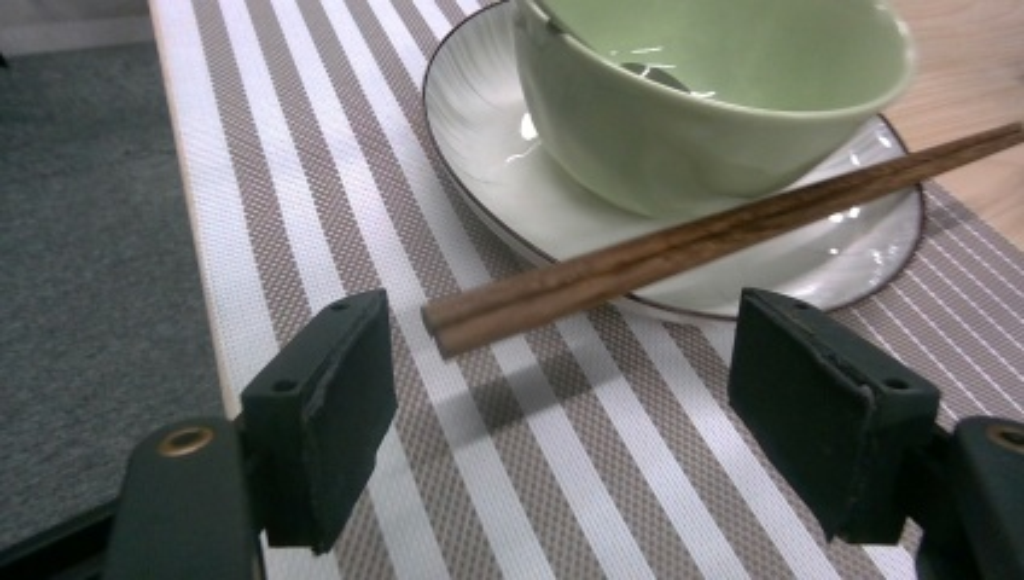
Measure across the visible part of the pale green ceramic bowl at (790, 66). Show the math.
True span ≈ 9.4 cm
Opposite edges: (530, 108), (882, 108)
Span in pixels = 882 - 530 = 352 px
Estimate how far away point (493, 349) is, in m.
0.160
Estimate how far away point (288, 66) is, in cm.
22.7
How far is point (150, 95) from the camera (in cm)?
116.3
